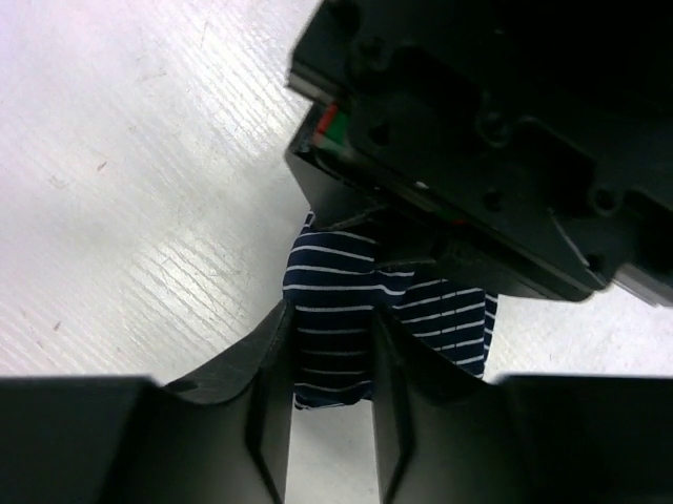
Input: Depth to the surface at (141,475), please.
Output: about 3.2 cm
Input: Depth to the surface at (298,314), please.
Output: about 13.7 cm
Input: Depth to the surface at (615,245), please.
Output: about 6.6 cm
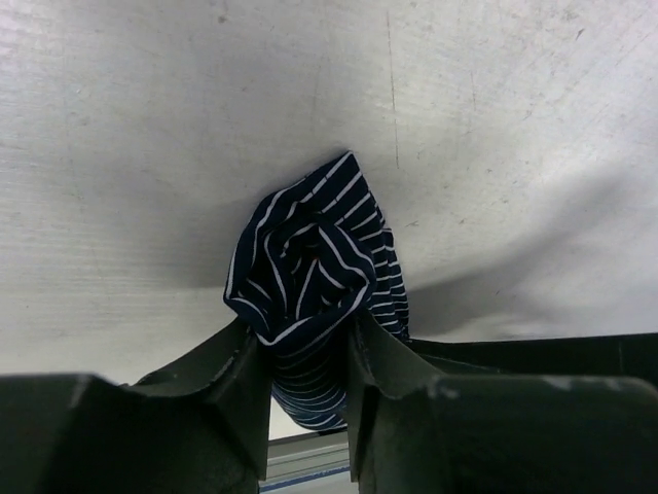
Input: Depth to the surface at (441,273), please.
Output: about 19.3 cm
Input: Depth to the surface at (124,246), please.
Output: about 12.3 cm
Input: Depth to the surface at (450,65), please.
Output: about 11.6 cm
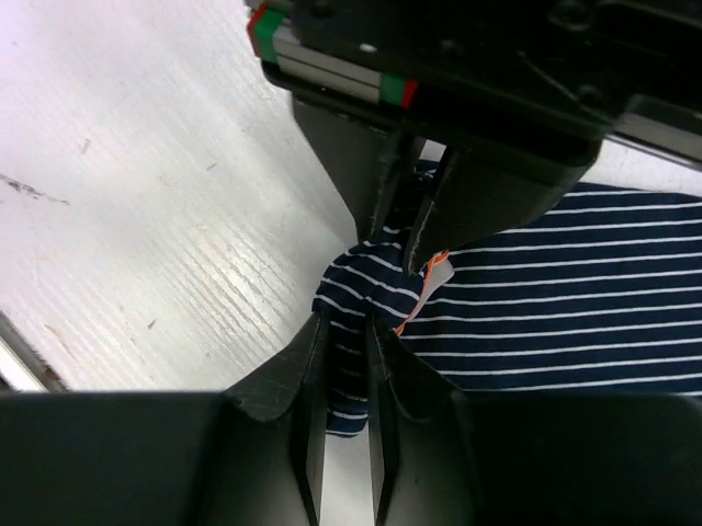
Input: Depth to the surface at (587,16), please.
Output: about 5.7 cm
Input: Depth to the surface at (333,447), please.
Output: about 17.3 cm
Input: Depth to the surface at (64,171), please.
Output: about 16.4 cm
